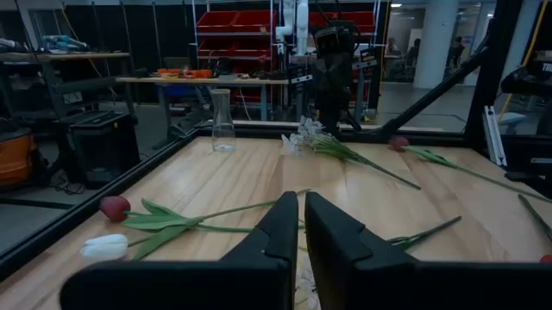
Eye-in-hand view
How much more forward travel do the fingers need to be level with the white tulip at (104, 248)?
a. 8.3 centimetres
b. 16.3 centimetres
b. 16.3 centimetres

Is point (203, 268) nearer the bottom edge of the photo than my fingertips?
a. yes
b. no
a. yes

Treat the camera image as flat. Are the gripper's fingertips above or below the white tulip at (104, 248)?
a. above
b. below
a. above

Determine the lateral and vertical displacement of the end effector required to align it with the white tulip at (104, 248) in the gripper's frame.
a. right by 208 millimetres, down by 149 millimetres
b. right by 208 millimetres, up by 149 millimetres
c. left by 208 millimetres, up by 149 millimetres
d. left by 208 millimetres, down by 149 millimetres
d. left by 208 millimetres, down by 149 millimetres

